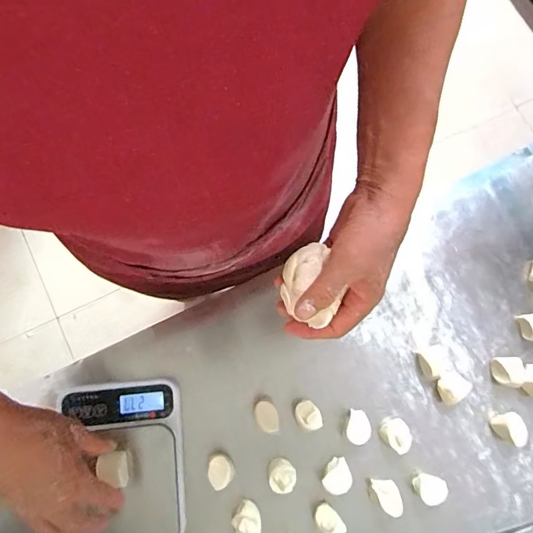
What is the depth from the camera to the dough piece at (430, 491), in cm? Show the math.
Edges: (413, 489), (448, 489)
True size across the view ≈ 4.4 cm
Apparent size = 448 - 413 = 35 px
Focal length ≈ 420 px
Depth = focal length · true size / apparent size = 420 · 4.4 / 35 = 52.8 cm
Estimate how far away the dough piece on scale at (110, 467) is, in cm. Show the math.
Edges: (115, 449), (115, 488)
True size across the view ≈ 4.4 cm
Apparent size = 488 - 449 = 39 px
Depth = focal length · true size / apparent size = 420 · 4.4 / 39 = 47.4 cm
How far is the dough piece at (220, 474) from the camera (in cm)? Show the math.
Edges: (220, 452), (220, 490)
True size across the view ≈ 4.8 cm
Apparent size = 490 - 452 = 38 px
Depth = focal length · true size / apparent size = 420 · 4.8 / 38 = 53.1 cm
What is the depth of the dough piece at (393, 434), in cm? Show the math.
Edges: (382, 420), (410, 449)
True size across the view ≈ 5.2 cm
Apparent size = √((410 - 382)² + (449 - 420)²) = 40 px
Depth = focal length · true size / apparent size = 420 · 5.2 / 40 = 54.6 cm
